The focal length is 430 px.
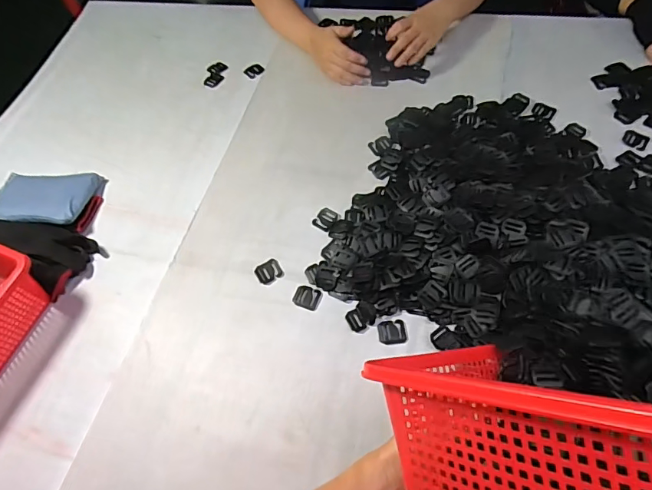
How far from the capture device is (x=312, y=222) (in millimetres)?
658

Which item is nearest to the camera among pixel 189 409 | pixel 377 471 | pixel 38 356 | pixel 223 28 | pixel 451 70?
pixel 377 471

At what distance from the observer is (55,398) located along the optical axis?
0.562 metres

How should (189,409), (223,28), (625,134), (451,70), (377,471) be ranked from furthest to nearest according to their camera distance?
(223,28)
(451,70)
(625,134)
(189,409)
(377,471)

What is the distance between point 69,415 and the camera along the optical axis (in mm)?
552

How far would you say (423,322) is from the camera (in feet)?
1.843

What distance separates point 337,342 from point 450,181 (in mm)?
279

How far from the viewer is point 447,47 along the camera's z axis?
32.18 inches

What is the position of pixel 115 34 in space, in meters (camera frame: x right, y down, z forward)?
(-0.463, -0.463, 0.952)

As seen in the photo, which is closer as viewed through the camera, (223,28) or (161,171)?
(161,171)

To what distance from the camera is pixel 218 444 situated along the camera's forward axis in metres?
0.521

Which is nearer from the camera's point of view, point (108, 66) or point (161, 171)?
point (161, 171)

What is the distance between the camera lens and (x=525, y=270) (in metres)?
0.536

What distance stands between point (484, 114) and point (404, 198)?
223 millimetres

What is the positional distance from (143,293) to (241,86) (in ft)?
1.439

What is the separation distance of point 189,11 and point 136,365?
75.0 cm

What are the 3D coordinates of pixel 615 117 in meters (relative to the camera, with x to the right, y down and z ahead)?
(0.460, -0.203, 0.688)

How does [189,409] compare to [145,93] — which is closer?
[189,409]

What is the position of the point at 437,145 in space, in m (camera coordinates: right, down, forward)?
(0.173, -0.154, 0.670)

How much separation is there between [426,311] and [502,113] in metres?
0.373

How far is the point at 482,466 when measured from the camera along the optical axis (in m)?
0.269

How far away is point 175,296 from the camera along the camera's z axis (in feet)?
2.066

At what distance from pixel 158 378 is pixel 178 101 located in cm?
52.7
